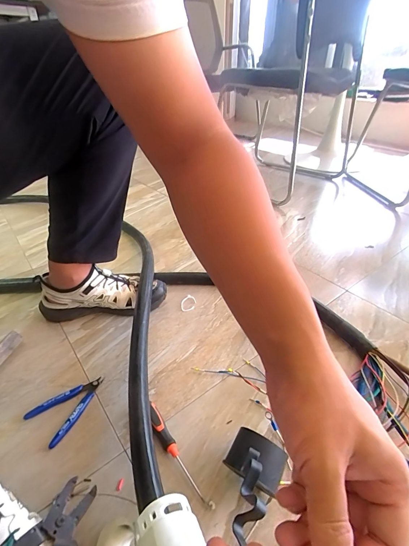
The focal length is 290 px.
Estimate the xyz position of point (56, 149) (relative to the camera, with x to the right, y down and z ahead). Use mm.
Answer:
(-200, -168, 389)

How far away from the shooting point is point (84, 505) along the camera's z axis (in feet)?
1.108

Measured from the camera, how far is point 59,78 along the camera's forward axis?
0.357 meters

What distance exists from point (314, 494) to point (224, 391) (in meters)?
0.351

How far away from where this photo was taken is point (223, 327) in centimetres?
61.6

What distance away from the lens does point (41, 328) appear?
2.090ft

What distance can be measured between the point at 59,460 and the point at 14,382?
18.6 centimetres

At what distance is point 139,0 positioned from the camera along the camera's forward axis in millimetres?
206

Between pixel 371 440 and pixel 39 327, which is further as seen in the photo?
pixel 39 327

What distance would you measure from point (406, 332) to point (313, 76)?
39.54 inches

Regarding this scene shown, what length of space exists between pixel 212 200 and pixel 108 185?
0.969ft

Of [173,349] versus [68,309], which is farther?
[68,309]

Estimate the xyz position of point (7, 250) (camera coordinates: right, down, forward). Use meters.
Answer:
(-0.629, -0.071, 0.915)

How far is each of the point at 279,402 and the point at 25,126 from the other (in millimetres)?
430

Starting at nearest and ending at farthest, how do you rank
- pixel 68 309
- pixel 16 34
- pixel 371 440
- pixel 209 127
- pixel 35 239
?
pixel 371 440 → pixel 209 127 → pixel 16 34 → pixel 68 309 → pixel 35 239

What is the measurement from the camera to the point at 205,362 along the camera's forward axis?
0.544m

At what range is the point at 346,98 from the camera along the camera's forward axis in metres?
1.696

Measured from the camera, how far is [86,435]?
441 mm

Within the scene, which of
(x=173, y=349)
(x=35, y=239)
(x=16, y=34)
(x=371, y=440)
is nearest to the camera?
(x=371, y=440)

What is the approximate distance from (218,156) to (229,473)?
406 millimetres

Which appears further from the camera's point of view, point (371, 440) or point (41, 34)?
point (41, 34)

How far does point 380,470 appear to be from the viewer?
0.169m

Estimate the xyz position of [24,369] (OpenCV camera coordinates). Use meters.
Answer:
(-0.342, 0.182, 0.544)
